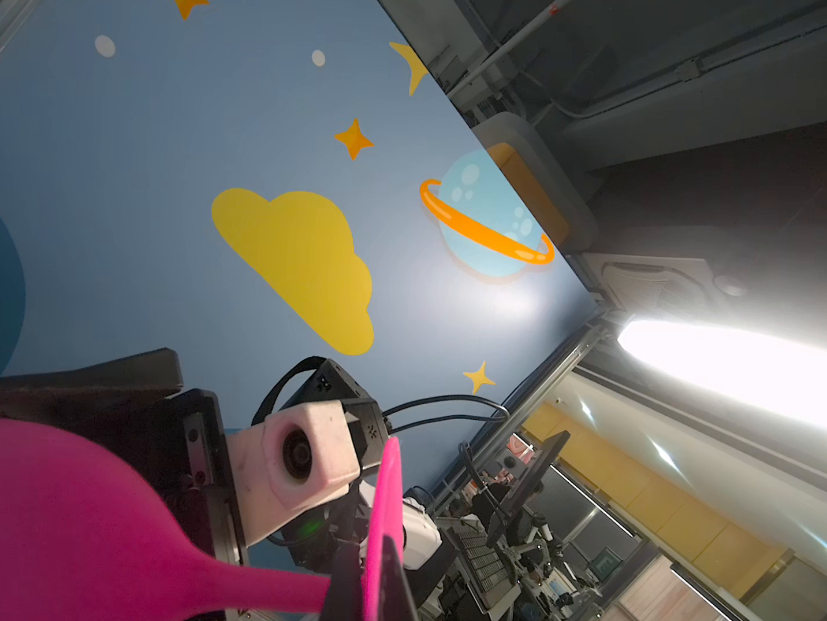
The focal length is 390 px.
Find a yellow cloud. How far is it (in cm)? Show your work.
Location: (288, 234)
Endpoints: (275, 290), (346, 219)
Span in pixels = √((346 - 275)² + (290 - 219)²) = 100 px
Physical span ≈ 16.8 cm
Distance from the camera = focal length × physical span / span in pixels = 390 × 16.8 / 100 = 65.5 cm
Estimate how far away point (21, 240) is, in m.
0.588
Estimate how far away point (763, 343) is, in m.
0.532
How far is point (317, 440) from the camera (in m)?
0.151
